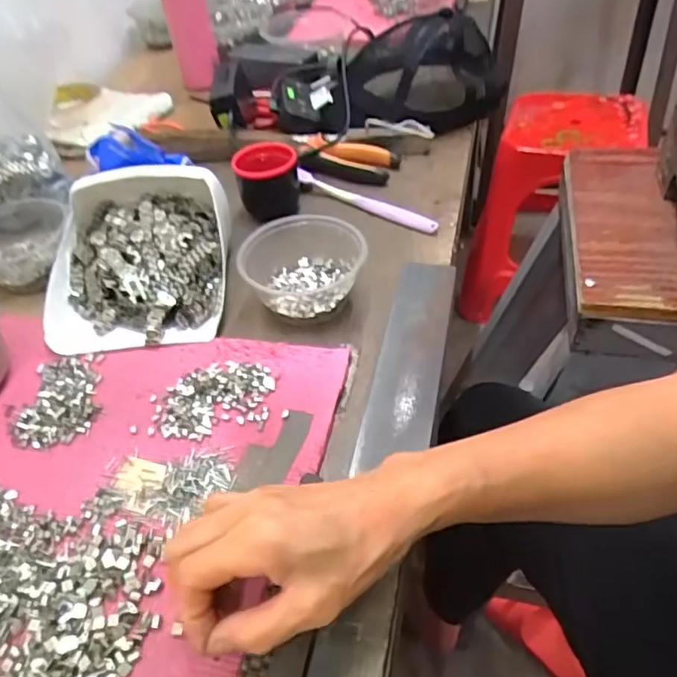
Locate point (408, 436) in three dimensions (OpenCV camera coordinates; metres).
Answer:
(0.048, 0.068, 0.403)

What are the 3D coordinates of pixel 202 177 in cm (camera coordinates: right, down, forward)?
(-12.3, -14.6, 52.1)

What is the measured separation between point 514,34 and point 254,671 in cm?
165.7

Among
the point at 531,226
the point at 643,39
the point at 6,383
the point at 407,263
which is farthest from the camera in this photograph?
the point at 531,226

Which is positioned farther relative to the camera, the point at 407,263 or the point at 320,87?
the point at 320,87

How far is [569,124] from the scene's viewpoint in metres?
1.310

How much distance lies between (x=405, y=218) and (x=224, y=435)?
0.298m

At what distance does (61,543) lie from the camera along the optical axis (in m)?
0.352

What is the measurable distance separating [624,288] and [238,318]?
0.358 m

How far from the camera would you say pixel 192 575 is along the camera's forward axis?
0.270m

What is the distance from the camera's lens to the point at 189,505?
14.41 inches

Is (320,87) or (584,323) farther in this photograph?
(320,87)

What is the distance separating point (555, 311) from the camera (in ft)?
2.875

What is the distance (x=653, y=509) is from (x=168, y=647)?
0.283 m

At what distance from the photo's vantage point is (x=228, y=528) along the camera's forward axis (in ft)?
0.898

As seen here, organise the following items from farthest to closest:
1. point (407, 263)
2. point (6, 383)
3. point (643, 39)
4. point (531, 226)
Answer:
point (531, 226) > point (643, 39) > point (407, 263) > point (6, 383)

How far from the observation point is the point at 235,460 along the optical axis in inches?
15.28

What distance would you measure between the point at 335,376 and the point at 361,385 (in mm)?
21

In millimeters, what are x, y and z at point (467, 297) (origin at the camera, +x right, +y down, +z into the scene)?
(318, -102, 1447)

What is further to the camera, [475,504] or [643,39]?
[643,39]

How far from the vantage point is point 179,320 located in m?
0.485

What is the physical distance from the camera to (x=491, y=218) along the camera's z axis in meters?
1.252

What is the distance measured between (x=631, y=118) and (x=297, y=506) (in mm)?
1293
